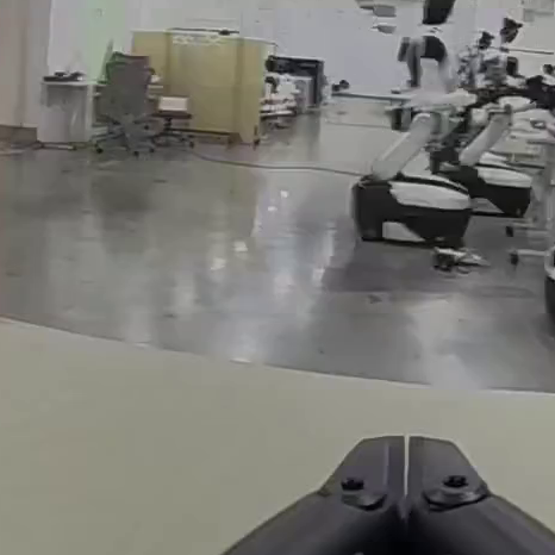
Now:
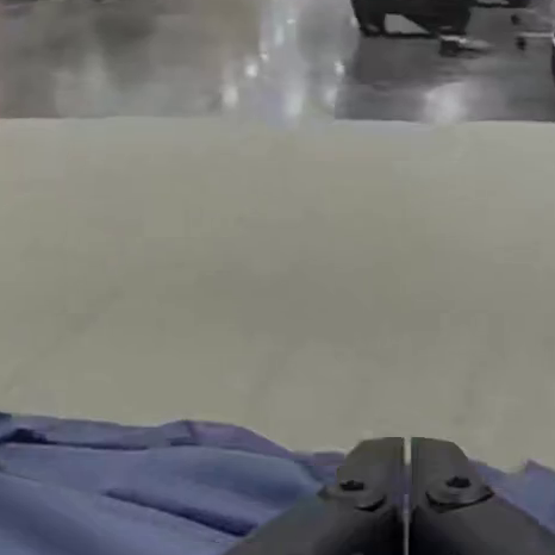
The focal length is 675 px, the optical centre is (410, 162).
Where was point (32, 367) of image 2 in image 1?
out of view
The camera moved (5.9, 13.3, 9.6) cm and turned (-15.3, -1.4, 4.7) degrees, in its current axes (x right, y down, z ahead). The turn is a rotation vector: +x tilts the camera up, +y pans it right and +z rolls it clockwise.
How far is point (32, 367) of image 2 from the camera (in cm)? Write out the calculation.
In image 1: out of view, so can't triangulate
Depth: about 47.9 cm
